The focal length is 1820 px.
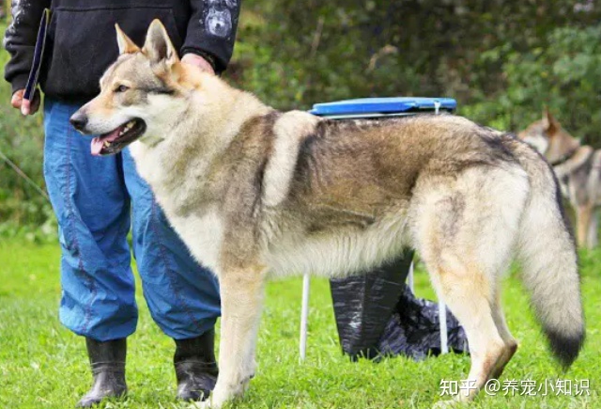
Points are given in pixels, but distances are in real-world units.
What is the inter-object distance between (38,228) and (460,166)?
531 inches

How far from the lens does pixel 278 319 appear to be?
12.4 metres

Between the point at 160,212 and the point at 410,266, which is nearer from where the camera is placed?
the point at 160,212

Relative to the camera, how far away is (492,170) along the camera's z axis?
7258 millimetres

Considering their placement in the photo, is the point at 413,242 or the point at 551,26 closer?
the point at 413,242

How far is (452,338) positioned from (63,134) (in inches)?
111

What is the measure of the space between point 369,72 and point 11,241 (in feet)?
14.7

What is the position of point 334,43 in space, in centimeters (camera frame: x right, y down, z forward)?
(40, -186, 2105)

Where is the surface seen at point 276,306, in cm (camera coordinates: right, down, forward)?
(-18, 77, 1367)

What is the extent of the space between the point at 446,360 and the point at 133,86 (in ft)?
8.79

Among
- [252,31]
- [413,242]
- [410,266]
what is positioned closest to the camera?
[413,242]

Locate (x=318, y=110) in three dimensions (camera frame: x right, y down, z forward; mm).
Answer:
(93, -478, 9258)

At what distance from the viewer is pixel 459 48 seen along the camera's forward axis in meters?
21.8

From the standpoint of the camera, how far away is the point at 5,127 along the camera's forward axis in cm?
2023

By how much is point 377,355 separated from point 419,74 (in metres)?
12.3

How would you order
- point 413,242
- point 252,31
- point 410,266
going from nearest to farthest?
point 413,242 → point 410,266 → point 252,31

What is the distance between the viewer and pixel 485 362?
7.32 meters

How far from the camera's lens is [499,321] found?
7856mm

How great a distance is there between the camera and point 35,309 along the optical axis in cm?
1279

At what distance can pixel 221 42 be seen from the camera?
7883mm

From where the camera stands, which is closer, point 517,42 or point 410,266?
point 410,266

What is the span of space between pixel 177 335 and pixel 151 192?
2.43 feet

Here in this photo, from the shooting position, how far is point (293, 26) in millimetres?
20955
